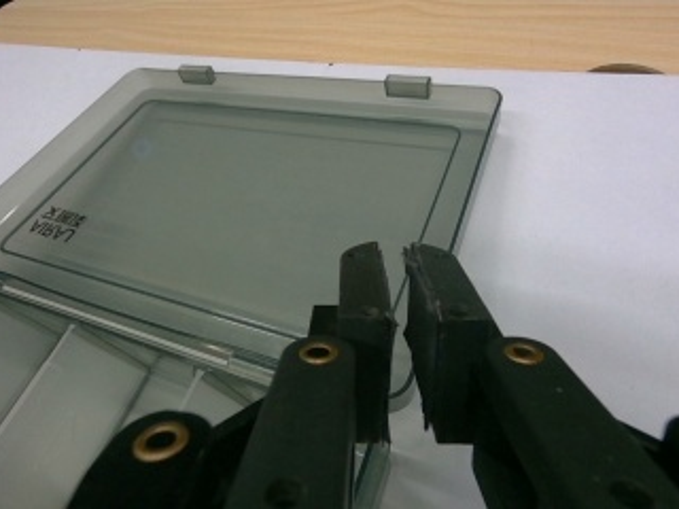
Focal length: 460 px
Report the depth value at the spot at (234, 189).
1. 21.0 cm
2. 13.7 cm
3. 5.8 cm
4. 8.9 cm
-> 1
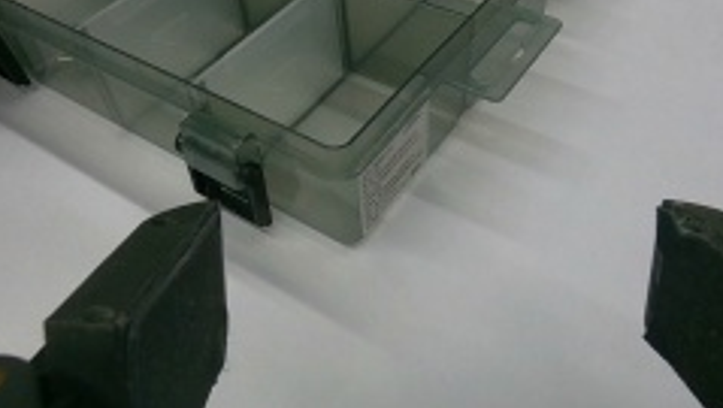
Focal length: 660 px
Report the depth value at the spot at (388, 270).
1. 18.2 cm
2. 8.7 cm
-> 1
